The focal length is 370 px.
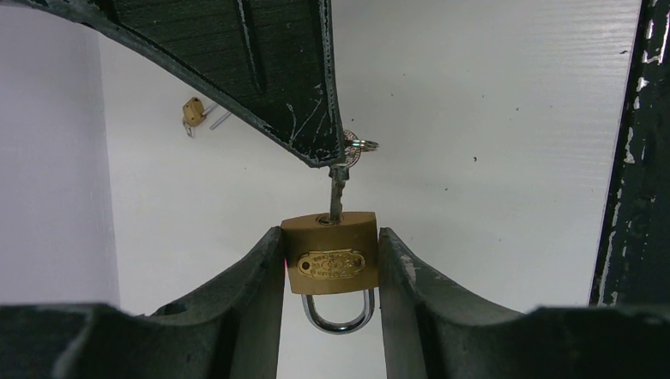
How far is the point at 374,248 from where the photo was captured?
140 mm

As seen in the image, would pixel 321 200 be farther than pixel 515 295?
Yes

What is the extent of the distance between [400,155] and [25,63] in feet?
1.93

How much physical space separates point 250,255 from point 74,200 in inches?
26.42

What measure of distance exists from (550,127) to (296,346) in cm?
36.6

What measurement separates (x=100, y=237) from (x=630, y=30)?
78.5cm

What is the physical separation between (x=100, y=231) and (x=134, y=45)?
0.70 meters

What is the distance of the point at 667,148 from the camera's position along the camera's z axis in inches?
9.38

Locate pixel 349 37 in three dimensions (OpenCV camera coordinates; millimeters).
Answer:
(14, -146, 352)

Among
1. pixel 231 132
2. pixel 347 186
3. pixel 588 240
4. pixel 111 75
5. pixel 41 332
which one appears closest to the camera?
pixel 41 332

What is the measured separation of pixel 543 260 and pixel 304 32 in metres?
0.27

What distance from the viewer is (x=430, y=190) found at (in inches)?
13.09

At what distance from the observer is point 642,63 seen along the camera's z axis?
0.783 feet

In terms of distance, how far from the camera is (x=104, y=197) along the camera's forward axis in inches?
26.03

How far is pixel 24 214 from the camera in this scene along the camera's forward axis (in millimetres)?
579

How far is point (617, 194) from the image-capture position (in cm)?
25.7

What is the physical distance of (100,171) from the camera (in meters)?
0.65

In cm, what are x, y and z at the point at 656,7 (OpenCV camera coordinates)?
(20.5, -11.6, 23.1)

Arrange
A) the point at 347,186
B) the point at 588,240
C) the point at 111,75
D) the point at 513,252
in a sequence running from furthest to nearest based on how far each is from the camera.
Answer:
1. the point at 111,75
2. the point at 347,186
3. the point at 513,252
4. the point at 588,240

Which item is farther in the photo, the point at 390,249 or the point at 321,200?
the point at 321,200

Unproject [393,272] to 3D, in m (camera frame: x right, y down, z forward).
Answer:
(0.016, 0.022, 0.101)

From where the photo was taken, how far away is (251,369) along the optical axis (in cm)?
7.7
